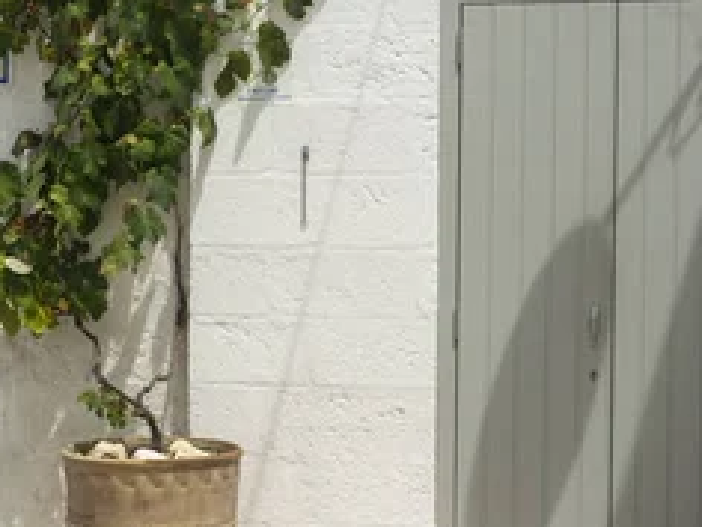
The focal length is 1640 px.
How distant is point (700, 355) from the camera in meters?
4.69

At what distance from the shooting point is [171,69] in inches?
188

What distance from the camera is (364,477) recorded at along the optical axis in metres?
4.85

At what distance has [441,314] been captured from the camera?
4.80m

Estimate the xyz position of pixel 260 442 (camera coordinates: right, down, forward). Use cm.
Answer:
(-27, 53, 490)

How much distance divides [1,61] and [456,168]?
144cm

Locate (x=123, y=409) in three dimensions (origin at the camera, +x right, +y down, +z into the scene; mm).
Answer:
(-675, 433, 4825)

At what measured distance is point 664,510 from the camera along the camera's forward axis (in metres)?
4.73

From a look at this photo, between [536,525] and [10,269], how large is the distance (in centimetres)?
170

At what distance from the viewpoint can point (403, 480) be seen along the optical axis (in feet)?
15.8

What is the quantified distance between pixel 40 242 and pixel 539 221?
1.46m

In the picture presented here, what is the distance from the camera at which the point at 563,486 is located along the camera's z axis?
15.6 ft

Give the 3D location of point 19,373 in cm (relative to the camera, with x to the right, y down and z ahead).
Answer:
(-103, 34, 503)

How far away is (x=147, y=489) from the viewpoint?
4471 mm

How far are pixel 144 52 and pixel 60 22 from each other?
300 millimetres

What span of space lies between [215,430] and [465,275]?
880 millimetres

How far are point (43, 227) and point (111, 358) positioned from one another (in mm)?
476

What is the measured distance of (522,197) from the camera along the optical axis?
476 cm
